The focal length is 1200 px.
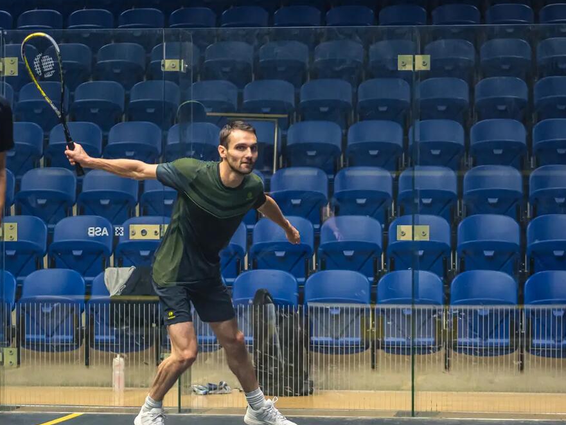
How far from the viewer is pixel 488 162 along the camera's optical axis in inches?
234

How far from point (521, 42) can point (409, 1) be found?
4173 millimetres

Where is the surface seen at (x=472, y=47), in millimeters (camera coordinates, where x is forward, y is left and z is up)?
(5967, -943, 818)

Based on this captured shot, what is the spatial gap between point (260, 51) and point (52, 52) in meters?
1.10

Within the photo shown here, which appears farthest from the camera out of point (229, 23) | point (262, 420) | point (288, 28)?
point (229, 23)

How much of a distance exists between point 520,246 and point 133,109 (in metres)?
2.13

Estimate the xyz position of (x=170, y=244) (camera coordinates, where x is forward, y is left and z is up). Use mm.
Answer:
(5097, 472, -136)

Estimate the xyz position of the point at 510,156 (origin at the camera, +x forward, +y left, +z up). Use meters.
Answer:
(5.95, -1.13, 0.28)

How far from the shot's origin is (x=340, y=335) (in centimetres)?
592

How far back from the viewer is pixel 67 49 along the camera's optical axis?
21.0ft

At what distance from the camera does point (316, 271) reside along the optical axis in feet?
19.7

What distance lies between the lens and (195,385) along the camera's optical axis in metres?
6.13

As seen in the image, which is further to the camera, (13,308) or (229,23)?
(229,23)

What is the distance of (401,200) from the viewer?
600 centimetres

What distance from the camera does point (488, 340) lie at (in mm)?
5795

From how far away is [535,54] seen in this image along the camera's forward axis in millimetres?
5905

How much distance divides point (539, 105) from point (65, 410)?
2842mm

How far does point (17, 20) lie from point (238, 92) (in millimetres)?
5169

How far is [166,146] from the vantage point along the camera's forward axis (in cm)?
625

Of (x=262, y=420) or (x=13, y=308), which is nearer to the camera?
(x=262, y=420)

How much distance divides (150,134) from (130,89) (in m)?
0.28

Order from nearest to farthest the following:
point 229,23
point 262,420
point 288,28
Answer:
1. point 262,420
2. point 288,28
3. point 229,23

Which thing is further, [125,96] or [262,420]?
[125,96]
